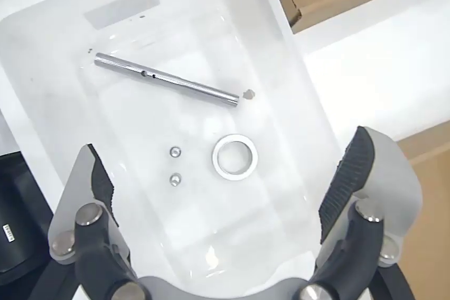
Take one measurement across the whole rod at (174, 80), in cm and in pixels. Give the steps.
Real size ~ 15.7 cm
Opposite edges: (95, 57), (238, 100)
Size in pixels = sqrt((238 - 95)**2 + (100 - 57)**2) = 149 px
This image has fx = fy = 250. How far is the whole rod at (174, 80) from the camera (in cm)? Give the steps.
Depth = focal length * real size / size in pixels = 250 * 15.7 / 149 = 26.3 cm
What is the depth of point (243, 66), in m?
0.29
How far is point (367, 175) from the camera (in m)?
0.08
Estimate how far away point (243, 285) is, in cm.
28.7
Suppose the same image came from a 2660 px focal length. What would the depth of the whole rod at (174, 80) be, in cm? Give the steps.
Depth = focal length * real size / size in pixels = 2660 * 15.7 / 149 = 280.3 cm
